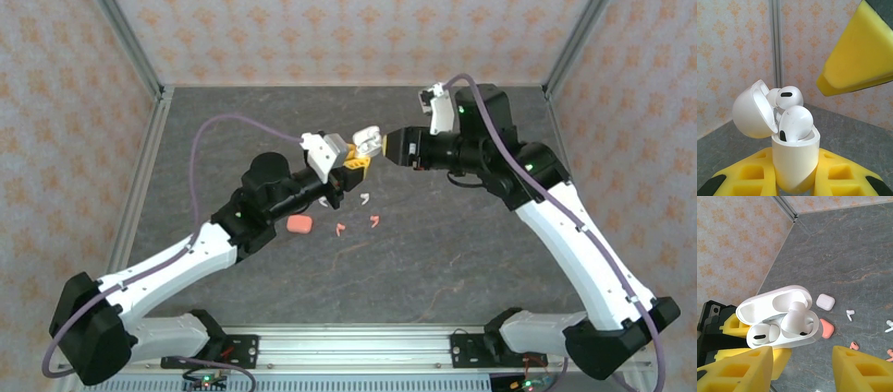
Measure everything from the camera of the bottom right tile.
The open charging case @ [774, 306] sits 118 mm from the camera.
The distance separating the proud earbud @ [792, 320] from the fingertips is 23 mm.
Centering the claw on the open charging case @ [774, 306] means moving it 21 mm left and 12 mm up.
